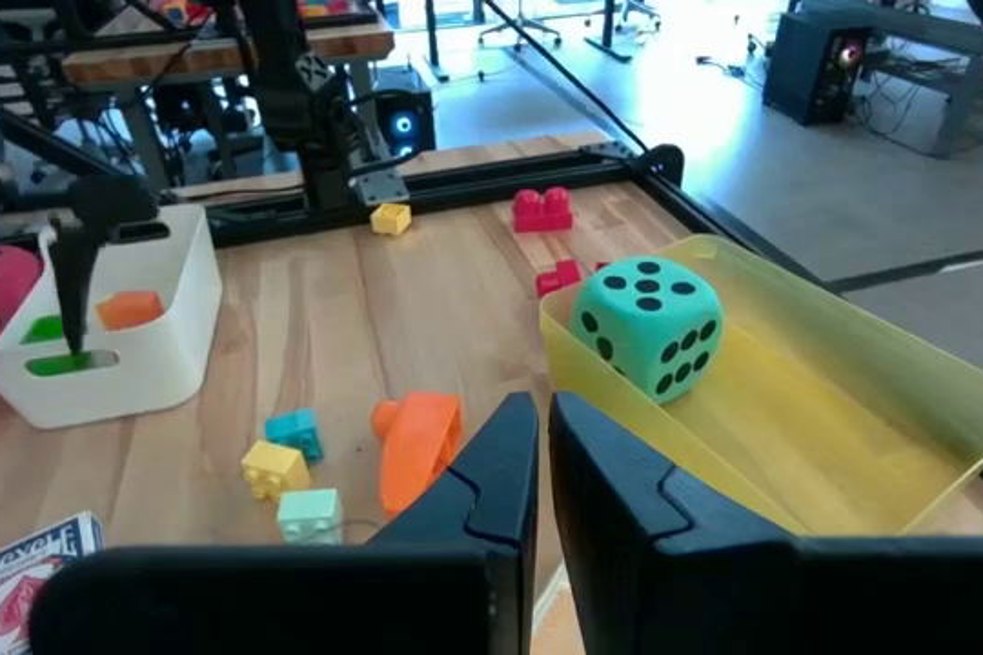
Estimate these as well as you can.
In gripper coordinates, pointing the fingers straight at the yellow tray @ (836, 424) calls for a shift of 22.9 centimeters right and 15.6 centimeters down.
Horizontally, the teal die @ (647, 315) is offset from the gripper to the right.
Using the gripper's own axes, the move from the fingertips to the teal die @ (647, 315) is 8.7 centimeters right, 7.4 centimeters down and 26.7 centimeters forward.
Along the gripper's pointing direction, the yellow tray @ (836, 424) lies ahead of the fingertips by 26.8 centimeters.
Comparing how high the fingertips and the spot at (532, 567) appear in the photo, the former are higher.
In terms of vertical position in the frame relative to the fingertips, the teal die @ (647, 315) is further up.
